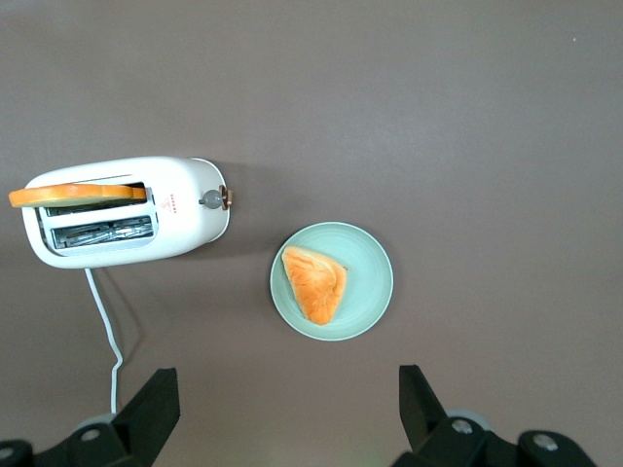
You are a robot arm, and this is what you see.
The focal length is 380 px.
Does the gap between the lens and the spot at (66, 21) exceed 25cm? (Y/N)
Y.
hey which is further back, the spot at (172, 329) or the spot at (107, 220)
The spot at (172, 329).
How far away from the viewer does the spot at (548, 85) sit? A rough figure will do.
~59cm.
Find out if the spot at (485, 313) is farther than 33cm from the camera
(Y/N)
Y.
